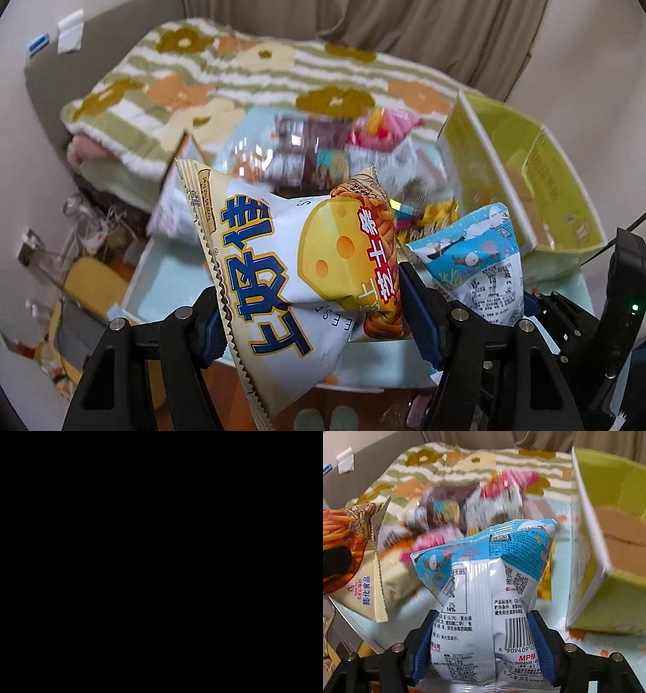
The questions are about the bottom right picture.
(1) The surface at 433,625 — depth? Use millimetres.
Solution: 84 millimetres
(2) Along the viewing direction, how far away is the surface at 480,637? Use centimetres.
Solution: 7.6 centimetres
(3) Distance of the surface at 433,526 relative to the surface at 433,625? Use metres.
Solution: 0.228 metres
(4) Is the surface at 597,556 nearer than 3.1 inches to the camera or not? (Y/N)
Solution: N
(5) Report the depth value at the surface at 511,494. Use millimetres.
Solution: 251 millimetres
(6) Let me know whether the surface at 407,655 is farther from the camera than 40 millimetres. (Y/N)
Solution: Y
